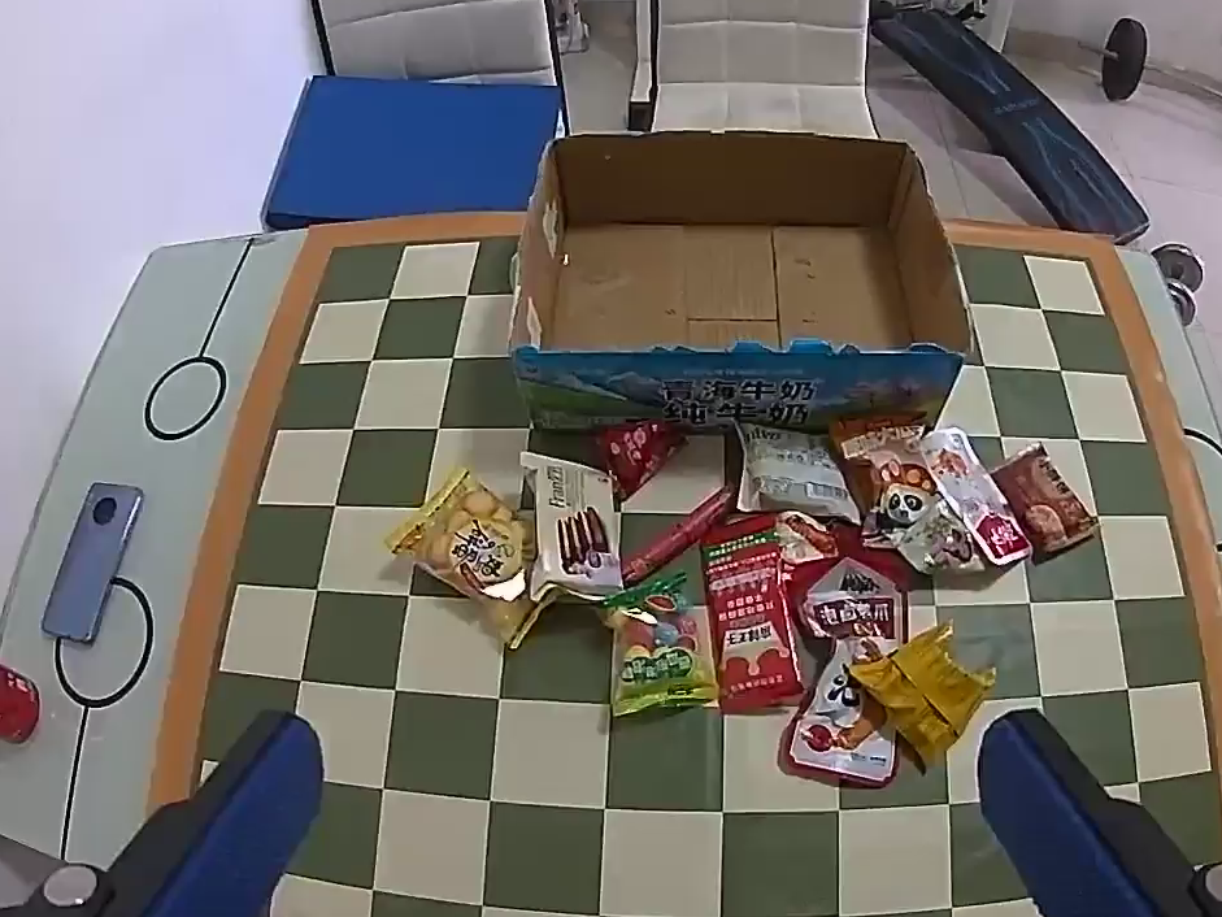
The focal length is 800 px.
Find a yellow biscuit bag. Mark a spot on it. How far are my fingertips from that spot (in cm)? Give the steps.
Where the fingertips would meet: pixel (642, 691), depth ≈ 13.1 cm
Yellow biscuit bag: pixel (465, 552), depth ≈ 55.6 cm
Ahead = object depth − fingertip depth = 55.6 − 13.1 = 42.5 cm
Right of the fingertips ≈ -12.7 cm
Down from the fingertips ≈ 1.4 cm
Distance = √(ahead² + right² + down²) = √(42.5² + (-12.7)² + 1.4²) = 44.4 cm
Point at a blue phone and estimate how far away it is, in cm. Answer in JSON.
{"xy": [88, 563], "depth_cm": 58.9}
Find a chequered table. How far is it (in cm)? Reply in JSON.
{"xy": [511, 844], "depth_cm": 48.5}
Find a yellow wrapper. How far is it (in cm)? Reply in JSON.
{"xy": [926, 689], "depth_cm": 49.3}
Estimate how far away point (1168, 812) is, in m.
0.461
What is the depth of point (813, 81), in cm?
133.4
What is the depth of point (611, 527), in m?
0.579
